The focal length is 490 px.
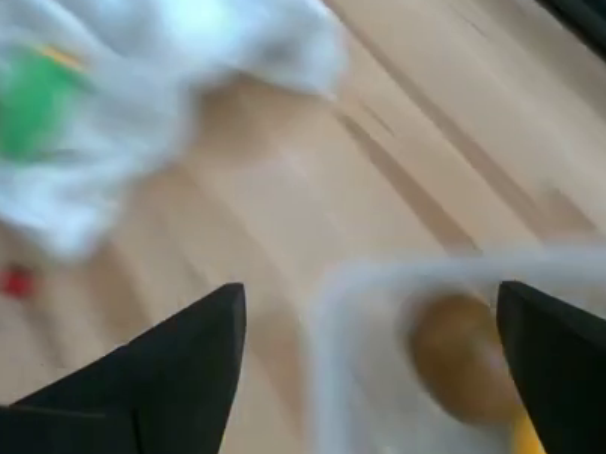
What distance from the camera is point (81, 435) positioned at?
50mm

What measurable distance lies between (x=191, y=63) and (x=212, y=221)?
0.342 feet

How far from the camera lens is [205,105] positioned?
35.3cm

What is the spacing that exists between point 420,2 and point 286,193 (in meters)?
0.15

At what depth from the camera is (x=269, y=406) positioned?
302 mm

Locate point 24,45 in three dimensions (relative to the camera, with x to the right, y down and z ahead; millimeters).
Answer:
(-211, -138, 378)

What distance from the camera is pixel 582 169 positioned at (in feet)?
0.88

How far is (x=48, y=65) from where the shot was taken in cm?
34.4

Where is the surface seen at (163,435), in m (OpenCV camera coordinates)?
(-0.019, 0.028, 0.068)

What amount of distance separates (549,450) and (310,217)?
0.24m

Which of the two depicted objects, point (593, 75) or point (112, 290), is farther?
point (112, 290)

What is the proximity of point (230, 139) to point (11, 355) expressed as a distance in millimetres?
227

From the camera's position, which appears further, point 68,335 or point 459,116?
point 68,335

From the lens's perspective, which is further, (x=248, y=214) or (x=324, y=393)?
(x=248, y=214)

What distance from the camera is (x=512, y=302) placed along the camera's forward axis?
0.315 feet

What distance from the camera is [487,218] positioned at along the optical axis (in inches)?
11.01

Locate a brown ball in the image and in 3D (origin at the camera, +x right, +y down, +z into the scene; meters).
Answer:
(460, 354), at (0.074, 0.059, 0.224)

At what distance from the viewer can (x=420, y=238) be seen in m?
0.29
